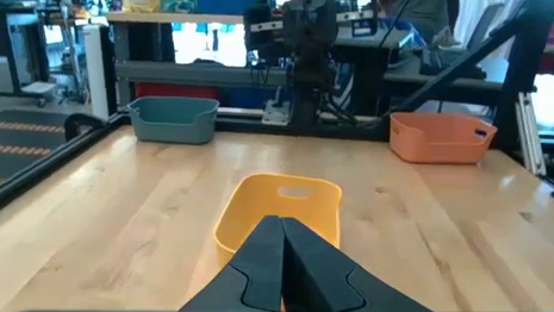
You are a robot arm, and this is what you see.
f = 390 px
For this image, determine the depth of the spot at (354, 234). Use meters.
0.435 meters, roughly.
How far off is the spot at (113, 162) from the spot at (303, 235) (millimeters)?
It's about 547 millimeters.
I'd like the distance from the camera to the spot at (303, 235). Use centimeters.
The spot at (303, 235) sits about 9.1 centimeters away.
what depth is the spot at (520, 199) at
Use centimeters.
Maybe 54.3 centimeters.
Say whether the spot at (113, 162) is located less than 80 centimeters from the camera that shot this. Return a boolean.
true
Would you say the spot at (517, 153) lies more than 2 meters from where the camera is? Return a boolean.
false
